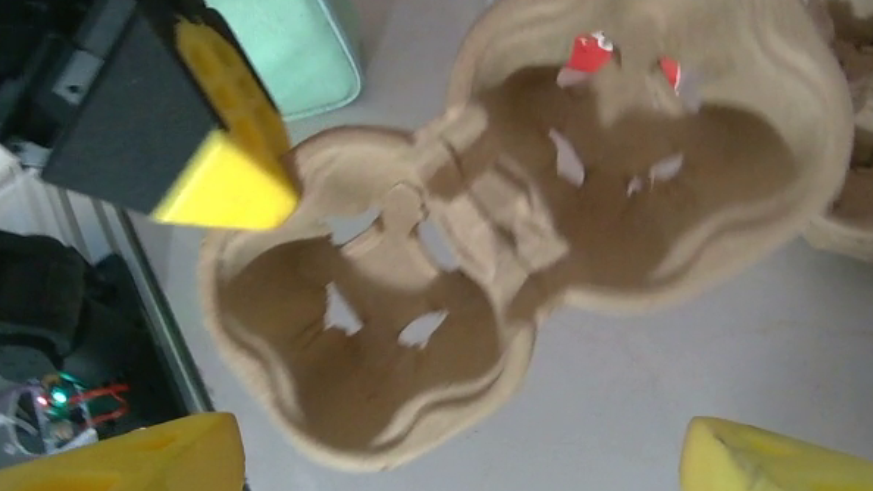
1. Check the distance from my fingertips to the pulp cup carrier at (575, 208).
12.0 cm
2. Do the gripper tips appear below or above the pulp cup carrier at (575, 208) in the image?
below
